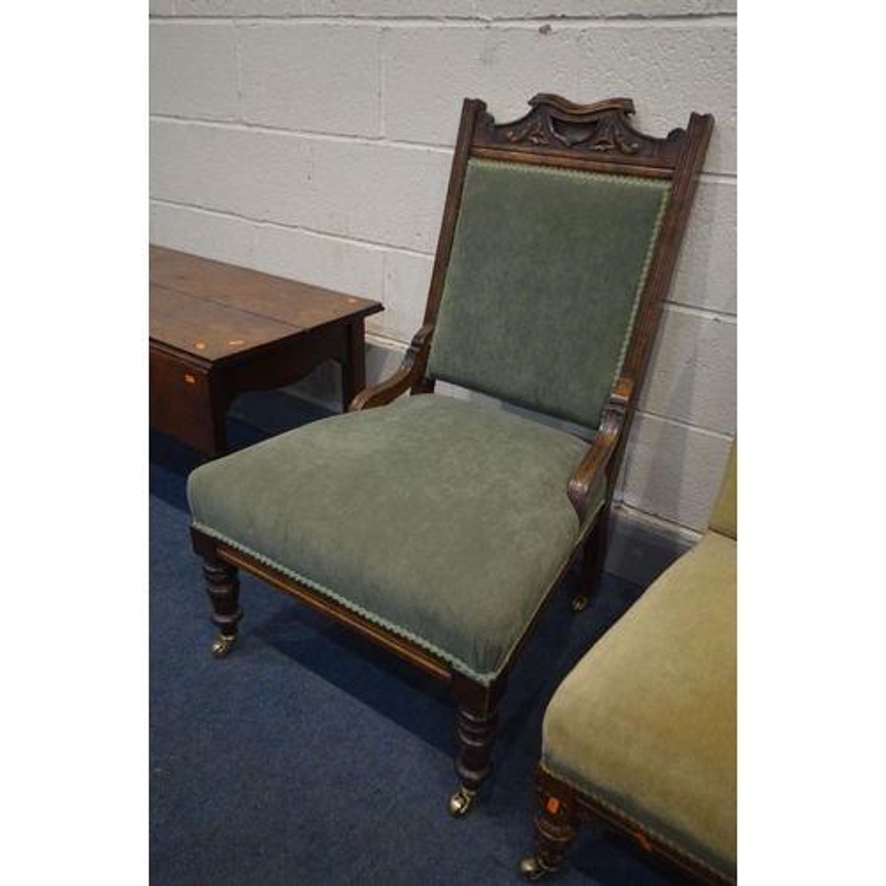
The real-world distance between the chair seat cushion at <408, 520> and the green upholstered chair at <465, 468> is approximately 15 centimeters.
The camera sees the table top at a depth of 187 centimeters.
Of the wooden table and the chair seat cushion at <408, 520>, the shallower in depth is the chair seat cushion.
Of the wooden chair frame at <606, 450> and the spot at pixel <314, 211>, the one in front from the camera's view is the wooden chair frame at <606, 450>.
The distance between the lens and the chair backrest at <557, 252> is 156 centimeters.
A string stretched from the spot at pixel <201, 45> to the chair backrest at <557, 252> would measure 102 centimeters.
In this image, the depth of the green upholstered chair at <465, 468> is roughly 145 centimeters.
